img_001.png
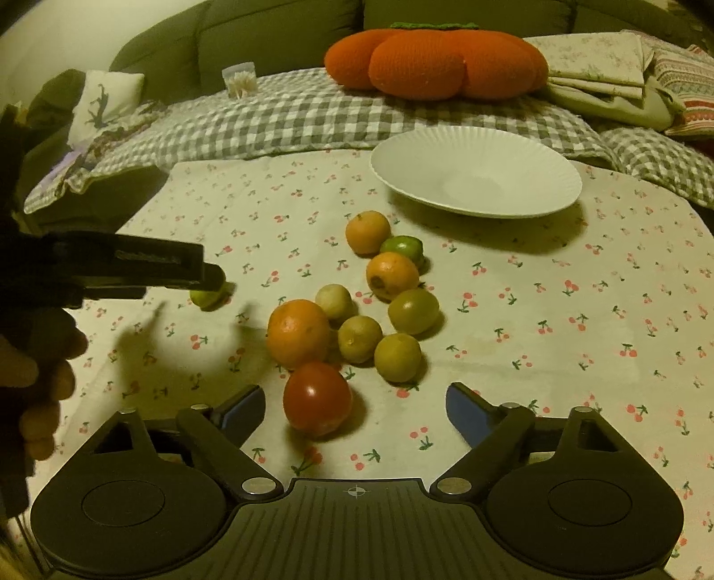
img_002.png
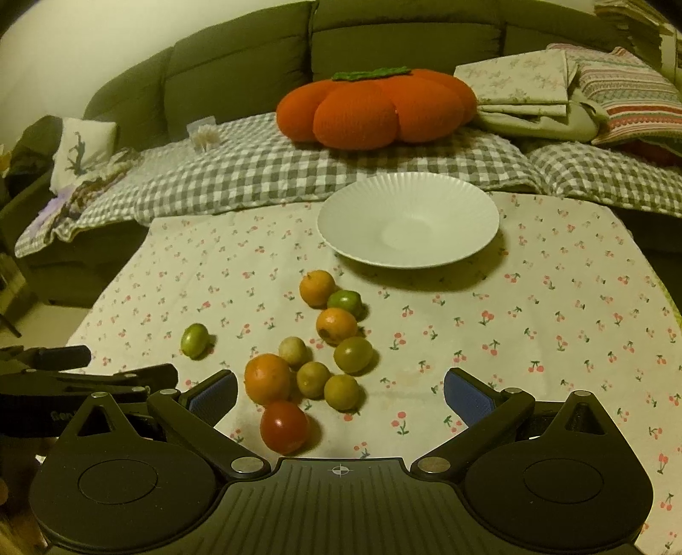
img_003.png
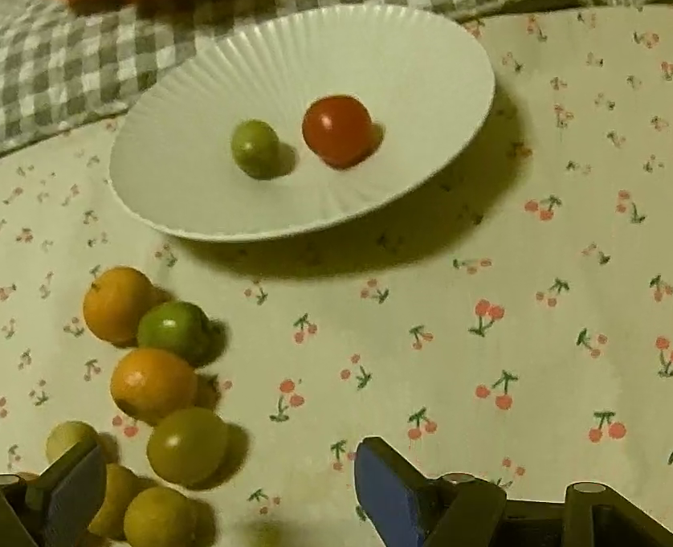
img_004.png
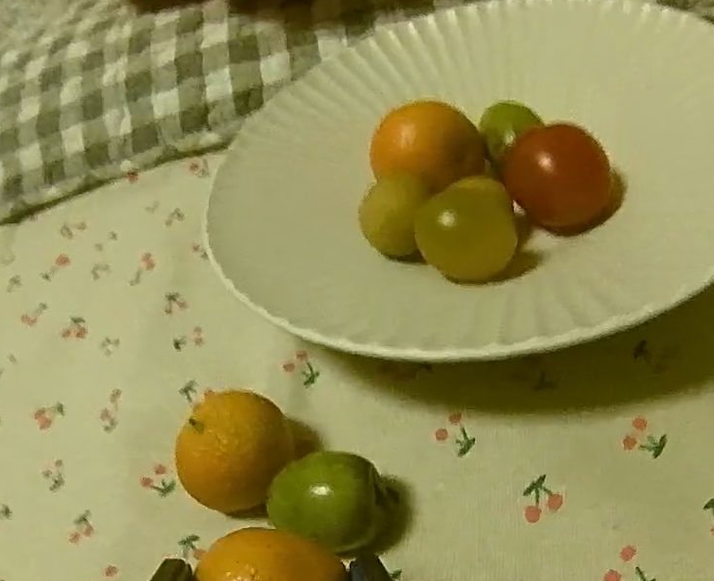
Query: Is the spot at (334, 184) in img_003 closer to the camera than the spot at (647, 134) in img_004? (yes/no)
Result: no
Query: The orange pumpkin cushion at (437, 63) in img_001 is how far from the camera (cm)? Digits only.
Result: 32.1
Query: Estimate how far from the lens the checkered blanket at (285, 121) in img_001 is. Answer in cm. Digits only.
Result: 42.0
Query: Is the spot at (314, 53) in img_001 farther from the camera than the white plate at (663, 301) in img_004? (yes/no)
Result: yes
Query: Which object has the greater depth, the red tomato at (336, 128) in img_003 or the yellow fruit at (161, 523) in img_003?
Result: red tomato
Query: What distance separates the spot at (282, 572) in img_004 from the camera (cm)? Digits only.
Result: 12.0
